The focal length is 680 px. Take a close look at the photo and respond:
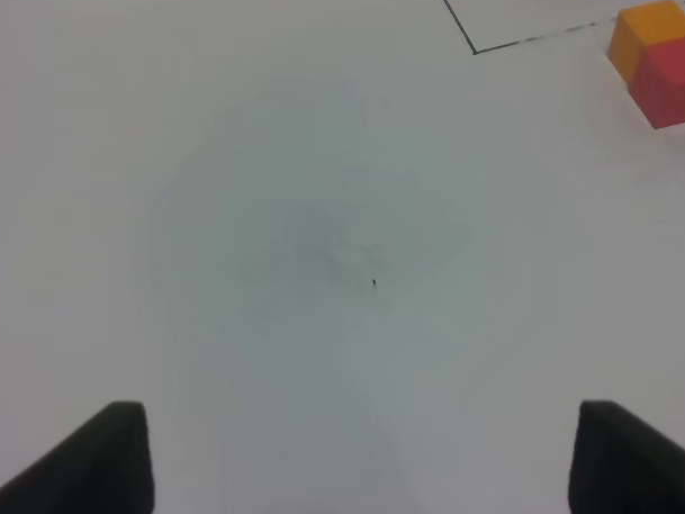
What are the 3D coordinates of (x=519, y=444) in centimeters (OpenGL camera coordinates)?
(8.7, -9.3, -33.9)

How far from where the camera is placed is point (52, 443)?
360 mm

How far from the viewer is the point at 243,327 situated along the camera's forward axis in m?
0.394

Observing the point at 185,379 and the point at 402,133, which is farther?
the point at 402,133

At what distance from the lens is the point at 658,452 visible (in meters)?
0.099

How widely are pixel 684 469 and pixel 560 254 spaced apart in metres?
0.326

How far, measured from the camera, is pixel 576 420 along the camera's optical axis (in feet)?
1.132

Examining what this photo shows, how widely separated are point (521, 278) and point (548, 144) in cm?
11.6

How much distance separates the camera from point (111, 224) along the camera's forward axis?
0.452 metres

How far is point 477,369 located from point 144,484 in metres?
0.270

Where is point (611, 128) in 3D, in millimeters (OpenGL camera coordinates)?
(185, 88, -471)

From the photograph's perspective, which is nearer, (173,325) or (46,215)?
(173,325)

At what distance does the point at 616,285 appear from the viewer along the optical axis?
0.393m

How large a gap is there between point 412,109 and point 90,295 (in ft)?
0.836

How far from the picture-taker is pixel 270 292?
40.7 centimetres

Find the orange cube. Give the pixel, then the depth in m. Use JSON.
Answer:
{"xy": [651, 34], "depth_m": 0.474}

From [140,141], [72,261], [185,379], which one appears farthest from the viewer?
[140,141]

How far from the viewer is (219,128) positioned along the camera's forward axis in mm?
502
